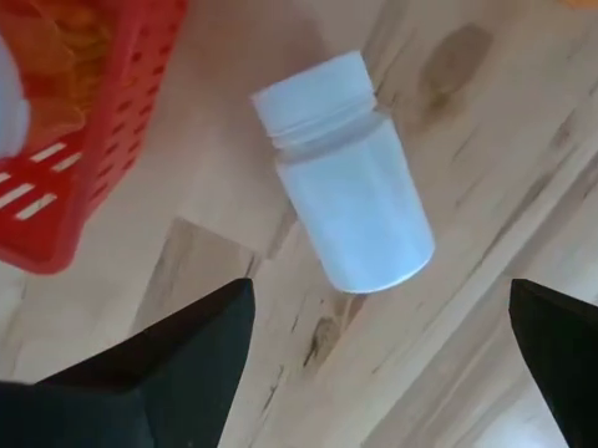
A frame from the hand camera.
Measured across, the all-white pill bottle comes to 4 cm.
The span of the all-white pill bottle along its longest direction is 7 cm.
